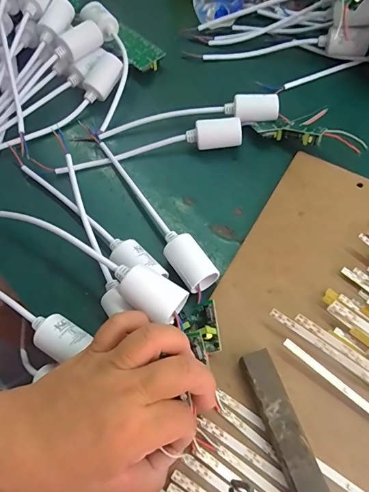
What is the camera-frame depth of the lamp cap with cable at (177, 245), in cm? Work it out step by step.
Edges: (99, 141), (208, 287)
Physical size across the line of sight ≈ 16.2 cm
Size in pixels = sqrt((208 - 99)^2 + (287 - 141)^2) = 182 px
Focal length ≈ 380 px
Distance from the camera = focal length * physical size / size in pixels = 380 * 16.2 / 182 = 33.8 cm
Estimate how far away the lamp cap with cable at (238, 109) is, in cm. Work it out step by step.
Edges: (99, 134), (278, 114)
Physical size across the line of sight ≈ 18.1 cm
Size in pixels = sqrt((278 - 99)^2 + (134 - 114)^2) = 180 px
Distance from the camera = focal length * physical size / size in pixels = 380 * 18.1 / 180 = 38.2 cm
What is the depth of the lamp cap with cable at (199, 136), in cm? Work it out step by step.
Edges: (54, 169), (242, 140)
Physical size across the line of sight ≈ 18.5 cm
Size in pixels = sqrt((242 - 54)^2 + (169 - 140)^2) = 190 px
Distance from the camera = focal length * physical size / size in pixels = 380 * 18.5 / 190 = 37.0 cm
